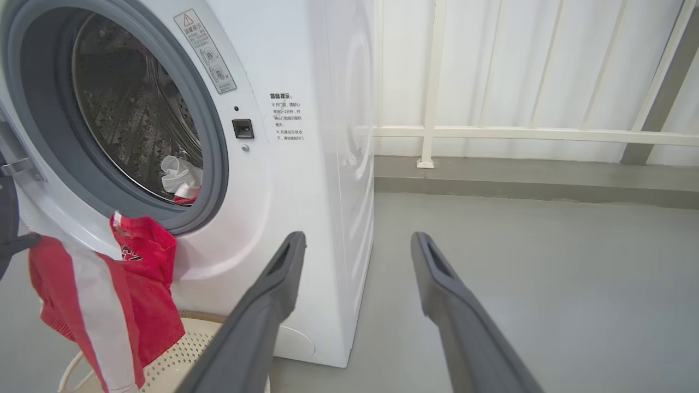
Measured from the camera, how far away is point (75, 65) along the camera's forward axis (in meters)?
0.384

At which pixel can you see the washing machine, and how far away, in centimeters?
(284, 164), 29.3 centimeters

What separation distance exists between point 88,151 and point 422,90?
1073 mm

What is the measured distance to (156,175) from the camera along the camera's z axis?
623mm

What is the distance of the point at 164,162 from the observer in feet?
1.601

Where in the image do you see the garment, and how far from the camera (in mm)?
[104,305], 273 mm

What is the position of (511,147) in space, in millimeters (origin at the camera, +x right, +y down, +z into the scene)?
(735, -309, 1196)

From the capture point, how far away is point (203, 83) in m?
0.286

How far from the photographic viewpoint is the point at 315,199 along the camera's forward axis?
1.018 feet

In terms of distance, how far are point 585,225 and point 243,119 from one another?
43.41 inches

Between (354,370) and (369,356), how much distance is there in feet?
0.140

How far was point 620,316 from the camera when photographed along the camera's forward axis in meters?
0.581

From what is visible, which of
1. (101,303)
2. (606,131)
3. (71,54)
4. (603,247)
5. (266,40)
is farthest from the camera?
(606,131)

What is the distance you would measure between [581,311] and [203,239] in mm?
809

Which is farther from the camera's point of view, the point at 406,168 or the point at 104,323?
the point at 406,168

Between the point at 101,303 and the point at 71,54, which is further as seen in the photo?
the point at 71,54

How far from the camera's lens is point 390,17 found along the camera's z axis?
3.281 feet

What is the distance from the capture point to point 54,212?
0.432 meters

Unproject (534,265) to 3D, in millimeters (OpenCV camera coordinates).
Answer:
(522, 139, 740)
